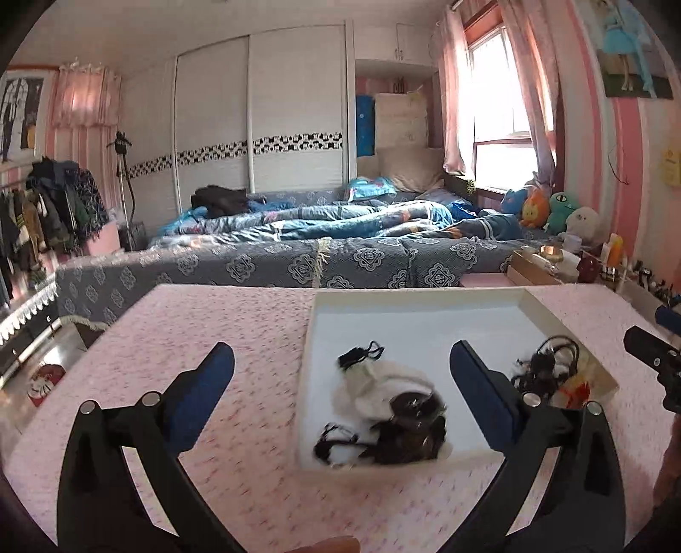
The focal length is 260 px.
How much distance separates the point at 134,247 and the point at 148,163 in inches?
40.08

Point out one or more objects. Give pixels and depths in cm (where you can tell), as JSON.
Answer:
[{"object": "pink flowered tablecloth", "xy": [203, 340], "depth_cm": 29.1}, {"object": "white-strapped watch", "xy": [373, 383]}, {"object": "white tray", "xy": [549, 316], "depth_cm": 27.8}]

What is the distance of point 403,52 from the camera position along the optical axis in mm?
1906

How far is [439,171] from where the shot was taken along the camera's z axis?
2213 mm

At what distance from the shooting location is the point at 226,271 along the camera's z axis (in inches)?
26.57

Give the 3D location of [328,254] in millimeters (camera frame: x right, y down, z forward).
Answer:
(-32, -42, 689)

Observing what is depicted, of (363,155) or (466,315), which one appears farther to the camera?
(363,155)

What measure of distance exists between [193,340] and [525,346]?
0.425m

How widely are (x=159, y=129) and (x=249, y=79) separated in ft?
3.984

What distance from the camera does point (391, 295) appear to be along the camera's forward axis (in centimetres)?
35.2

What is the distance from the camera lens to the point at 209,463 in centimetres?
14.5

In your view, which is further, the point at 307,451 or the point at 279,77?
the point at 279,77

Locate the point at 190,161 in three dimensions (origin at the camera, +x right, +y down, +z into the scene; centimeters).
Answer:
(-166.2, -120.4, 237.9)

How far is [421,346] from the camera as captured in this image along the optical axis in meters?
0.287

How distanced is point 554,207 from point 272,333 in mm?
1285

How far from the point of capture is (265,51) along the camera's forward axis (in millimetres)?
1922

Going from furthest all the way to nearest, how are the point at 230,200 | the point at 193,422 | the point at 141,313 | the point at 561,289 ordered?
the point at 230,200, the point at 561,289, the point at 141,313, the point at 193,422

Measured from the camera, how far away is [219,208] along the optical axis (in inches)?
77.35
